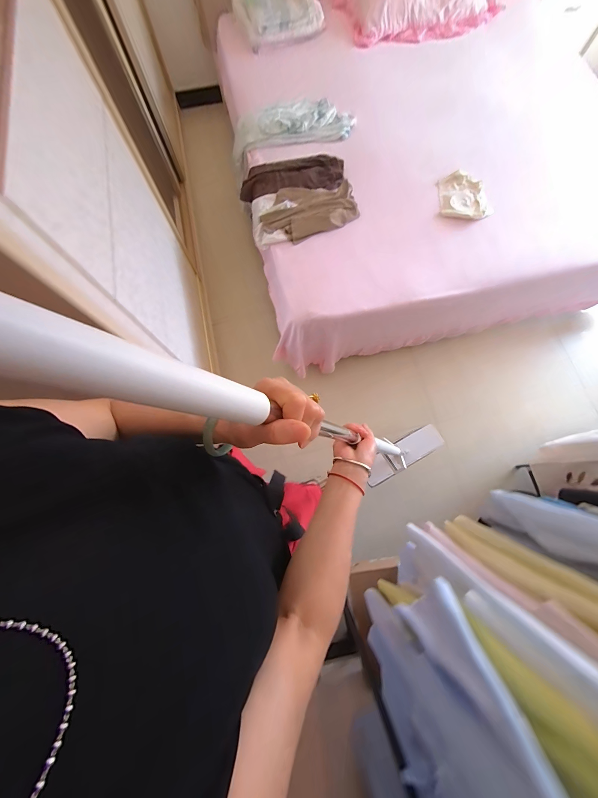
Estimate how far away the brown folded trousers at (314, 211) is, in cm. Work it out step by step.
Endpoints: (258, 226), (354, 197)
True span ≈ 41.5 cm
Apparent span = √((354 - 258)² + (226 - 197)²) = 100 px
Focal length ≈ 290 px
Distance from the camera = focal length · true span / apparent span = 290 · 41.5 / 100 = 120.3 cm
